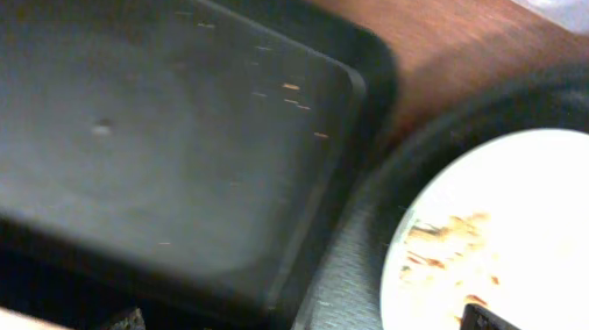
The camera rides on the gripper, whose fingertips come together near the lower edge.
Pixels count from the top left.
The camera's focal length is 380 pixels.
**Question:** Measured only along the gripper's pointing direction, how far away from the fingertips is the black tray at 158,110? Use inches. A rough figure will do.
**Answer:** That'd be 5 in.

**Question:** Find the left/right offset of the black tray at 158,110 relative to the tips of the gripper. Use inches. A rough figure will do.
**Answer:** About 3 in left, I think.

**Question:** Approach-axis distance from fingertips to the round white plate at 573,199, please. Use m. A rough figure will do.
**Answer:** Approximately 0.14 m.

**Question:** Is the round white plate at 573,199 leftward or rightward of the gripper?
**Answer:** Right, as far as I can tell.

